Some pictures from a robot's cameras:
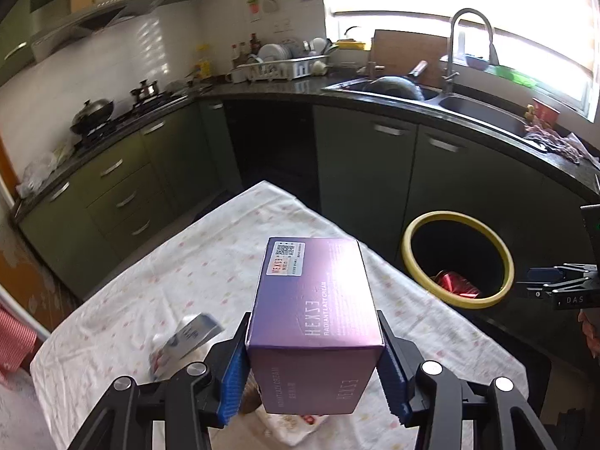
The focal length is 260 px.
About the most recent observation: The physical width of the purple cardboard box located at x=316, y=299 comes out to 4.9 cm.
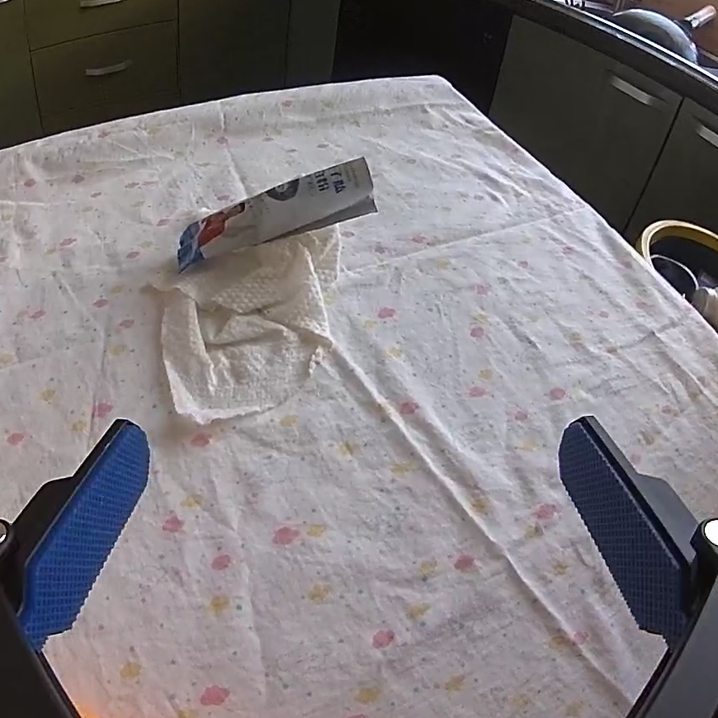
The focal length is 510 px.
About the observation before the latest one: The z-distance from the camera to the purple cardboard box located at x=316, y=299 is 10.5 cm.
